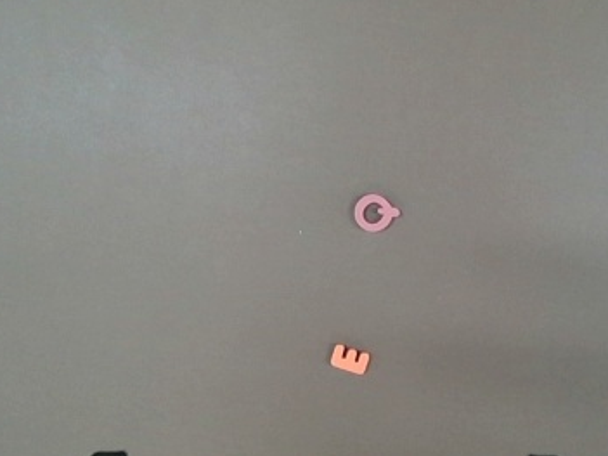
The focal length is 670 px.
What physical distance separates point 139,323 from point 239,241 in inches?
4.62

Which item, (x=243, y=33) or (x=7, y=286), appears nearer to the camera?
(x=243, y=33)

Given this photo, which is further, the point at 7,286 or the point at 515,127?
the point at 7,286

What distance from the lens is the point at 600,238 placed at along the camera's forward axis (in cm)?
57.4

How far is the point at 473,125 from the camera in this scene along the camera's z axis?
0.575 m

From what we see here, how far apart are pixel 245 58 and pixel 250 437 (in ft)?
1.112

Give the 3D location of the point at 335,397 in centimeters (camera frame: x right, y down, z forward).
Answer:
(2.9, 15.4, 60.7)

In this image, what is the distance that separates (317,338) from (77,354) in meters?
0.218

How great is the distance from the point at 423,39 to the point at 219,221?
238 mm

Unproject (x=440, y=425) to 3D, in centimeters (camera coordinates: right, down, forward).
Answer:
(12.5, 18.0, 60.1)

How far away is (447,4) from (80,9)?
12.39 inches

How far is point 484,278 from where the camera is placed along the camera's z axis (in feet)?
1.923

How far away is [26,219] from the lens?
61.7 centimetres

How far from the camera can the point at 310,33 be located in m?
0.581

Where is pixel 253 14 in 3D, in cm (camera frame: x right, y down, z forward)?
(-4.2, -18.2, 58.4)

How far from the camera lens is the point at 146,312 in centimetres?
61.5

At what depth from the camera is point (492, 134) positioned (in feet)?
1.885

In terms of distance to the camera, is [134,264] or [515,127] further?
[134,264]

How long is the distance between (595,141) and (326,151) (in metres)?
0.236

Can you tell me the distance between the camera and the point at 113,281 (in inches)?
24.23

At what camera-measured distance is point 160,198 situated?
60.5 cm
